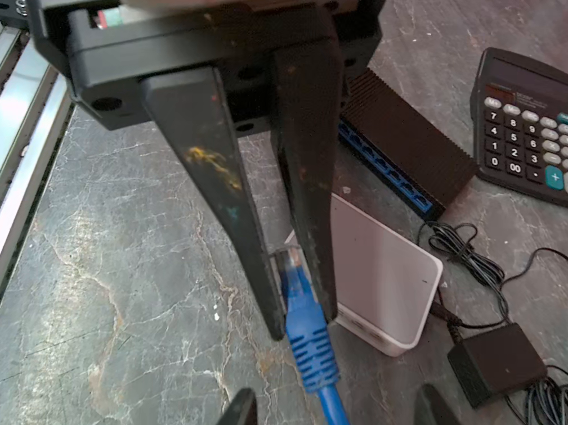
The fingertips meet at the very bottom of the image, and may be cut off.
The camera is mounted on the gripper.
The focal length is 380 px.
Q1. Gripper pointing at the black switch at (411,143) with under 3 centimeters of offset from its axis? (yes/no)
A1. No.

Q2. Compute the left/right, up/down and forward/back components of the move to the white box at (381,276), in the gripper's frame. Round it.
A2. Right 4 centimeters, then down 7 centimeters, then forward 14 centimeters.

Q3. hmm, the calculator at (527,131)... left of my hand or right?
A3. Right.

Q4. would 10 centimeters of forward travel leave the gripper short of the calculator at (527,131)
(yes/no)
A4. Yes.

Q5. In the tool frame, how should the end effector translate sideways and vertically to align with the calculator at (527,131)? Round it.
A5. Right 20 centimeters, then down 3 centimeters.

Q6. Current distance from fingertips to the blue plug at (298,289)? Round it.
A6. Around 4 centimeters.

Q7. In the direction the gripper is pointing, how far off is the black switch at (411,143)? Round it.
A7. Around 25 centimeters.

